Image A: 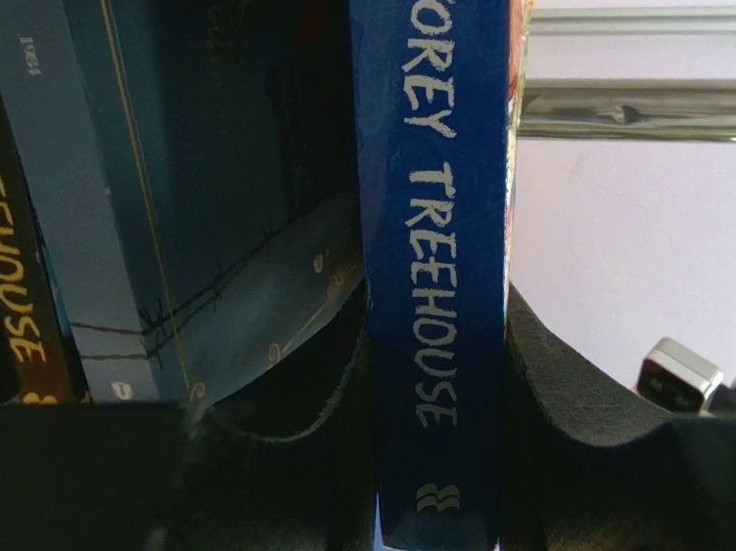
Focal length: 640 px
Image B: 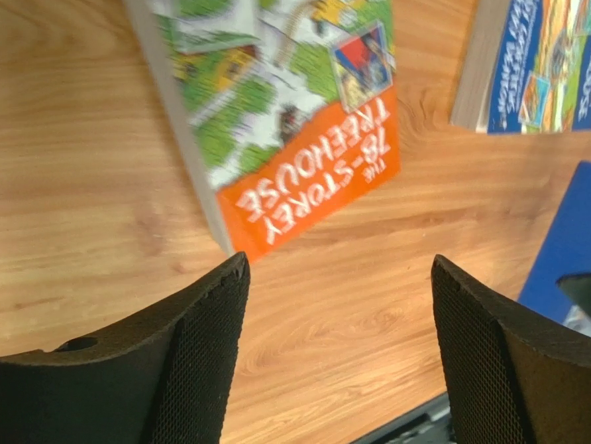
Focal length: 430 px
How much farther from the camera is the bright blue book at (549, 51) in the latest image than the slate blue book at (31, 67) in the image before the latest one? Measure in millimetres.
250 millimetres.

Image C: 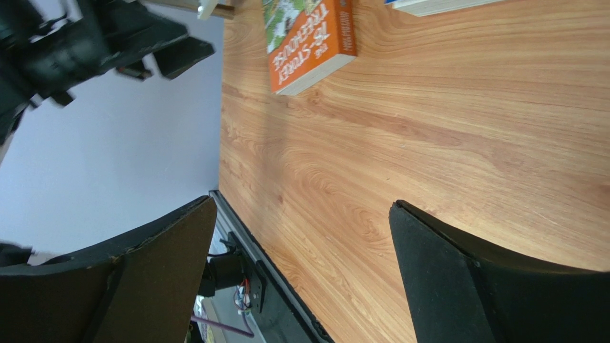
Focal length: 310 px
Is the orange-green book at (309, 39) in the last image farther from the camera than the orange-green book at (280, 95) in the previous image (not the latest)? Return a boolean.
True

